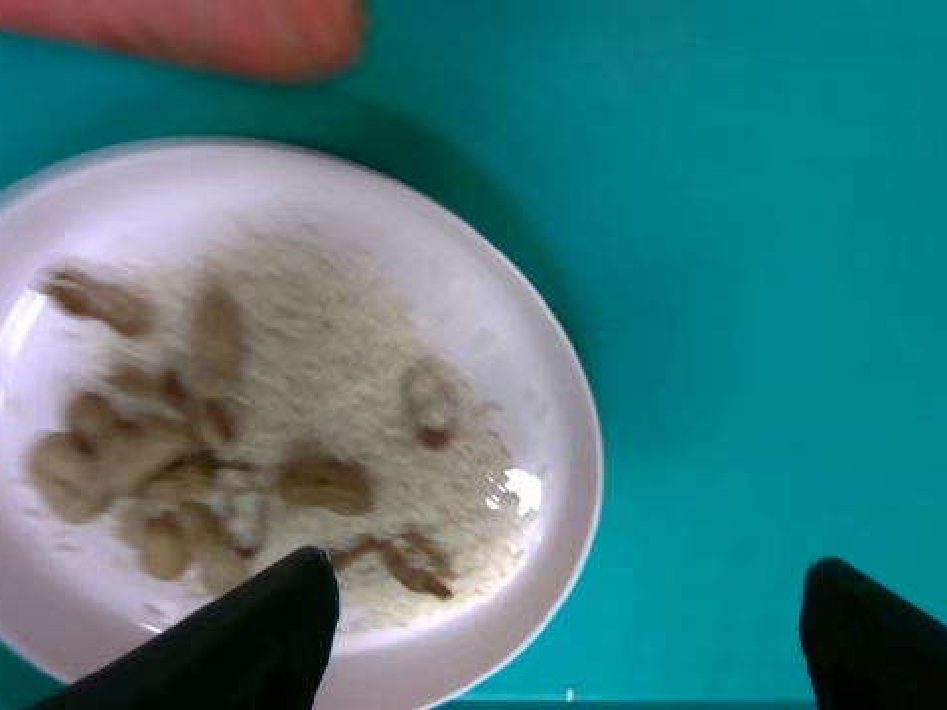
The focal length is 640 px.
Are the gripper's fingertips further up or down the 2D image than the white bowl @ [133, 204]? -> down
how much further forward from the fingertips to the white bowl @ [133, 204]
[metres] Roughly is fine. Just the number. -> 0.09
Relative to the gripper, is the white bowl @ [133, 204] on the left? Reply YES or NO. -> YES
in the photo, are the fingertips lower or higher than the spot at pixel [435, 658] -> higher
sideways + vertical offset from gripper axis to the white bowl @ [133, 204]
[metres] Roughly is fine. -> 0.11 left, 0.04 up
